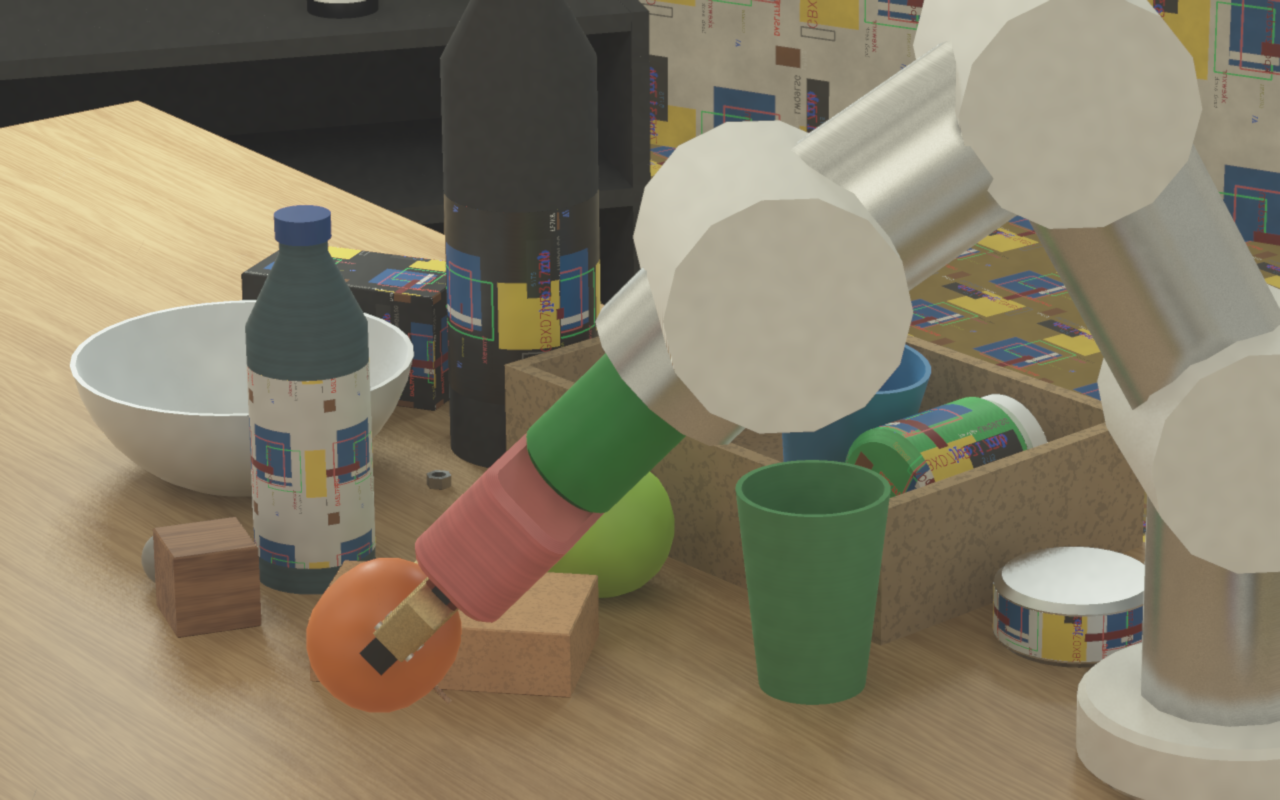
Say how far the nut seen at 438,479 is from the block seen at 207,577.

Approximately 0.23 m

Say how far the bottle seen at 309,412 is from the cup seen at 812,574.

Approximately 0.30 m

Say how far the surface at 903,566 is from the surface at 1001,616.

Approximately 0.06 m

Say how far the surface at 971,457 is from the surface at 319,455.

Approximately 0.35 m

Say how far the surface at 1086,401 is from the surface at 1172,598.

Approximately 0.32 m

